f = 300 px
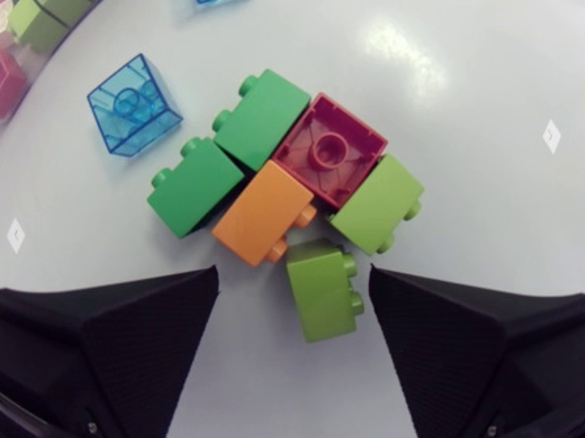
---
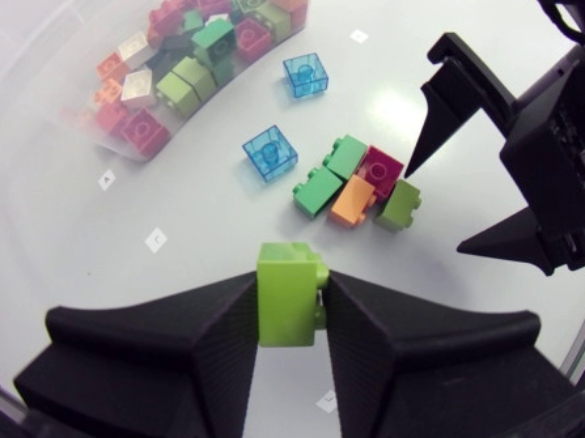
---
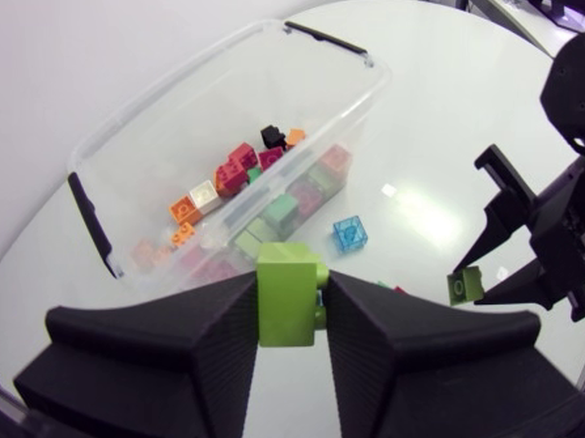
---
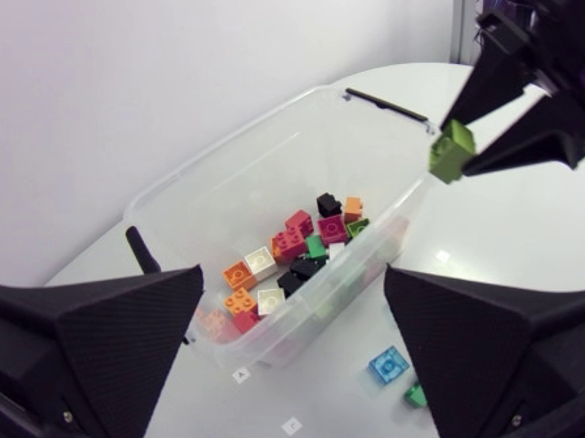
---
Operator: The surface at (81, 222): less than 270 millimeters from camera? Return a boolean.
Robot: False
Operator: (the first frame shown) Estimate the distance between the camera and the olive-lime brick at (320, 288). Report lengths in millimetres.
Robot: 100
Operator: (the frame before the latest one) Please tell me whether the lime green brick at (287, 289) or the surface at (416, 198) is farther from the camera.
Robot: surface at (416, 198)
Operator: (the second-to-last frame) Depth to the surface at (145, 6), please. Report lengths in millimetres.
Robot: 376
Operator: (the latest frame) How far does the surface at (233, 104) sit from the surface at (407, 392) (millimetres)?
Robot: 576
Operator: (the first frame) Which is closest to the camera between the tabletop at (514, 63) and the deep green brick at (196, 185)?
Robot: deep green brick
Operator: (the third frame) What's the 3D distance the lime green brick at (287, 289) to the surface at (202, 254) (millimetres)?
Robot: 99
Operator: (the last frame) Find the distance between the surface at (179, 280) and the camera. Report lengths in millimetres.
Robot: 92
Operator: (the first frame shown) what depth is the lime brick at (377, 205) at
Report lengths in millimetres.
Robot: 98
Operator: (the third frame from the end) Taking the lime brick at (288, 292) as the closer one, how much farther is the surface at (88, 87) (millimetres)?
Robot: 28
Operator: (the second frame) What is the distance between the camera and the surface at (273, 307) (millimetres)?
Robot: 100
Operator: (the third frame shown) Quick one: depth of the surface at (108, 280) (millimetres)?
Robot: 358
